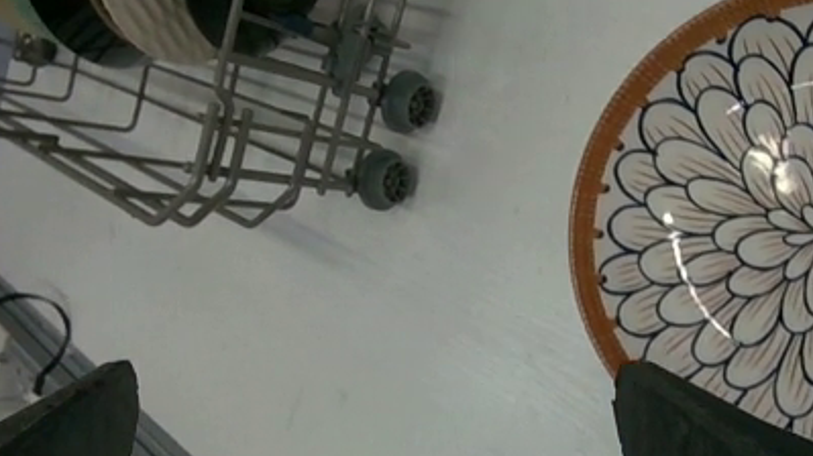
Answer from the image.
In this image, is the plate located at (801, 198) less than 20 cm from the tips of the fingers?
No.
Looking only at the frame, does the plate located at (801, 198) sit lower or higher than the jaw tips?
Higher.
